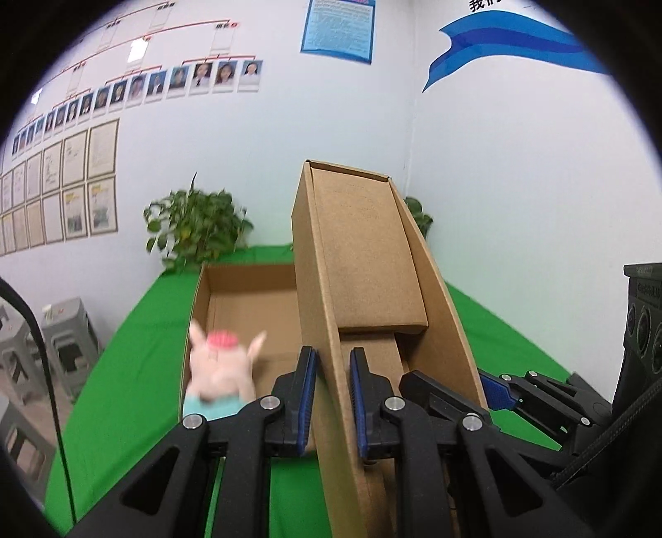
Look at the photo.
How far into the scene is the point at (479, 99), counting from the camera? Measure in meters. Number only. 0.673
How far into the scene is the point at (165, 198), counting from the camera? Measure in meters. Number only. 0.958
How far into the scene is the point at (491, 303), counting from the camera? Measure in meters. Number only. 0.792
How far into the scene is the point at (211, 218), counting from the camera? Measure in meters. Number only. 0.932
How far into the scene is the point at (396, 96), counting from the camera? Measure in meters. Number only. 1.078
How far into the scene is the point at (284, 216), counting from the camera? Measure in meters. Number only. 1.256
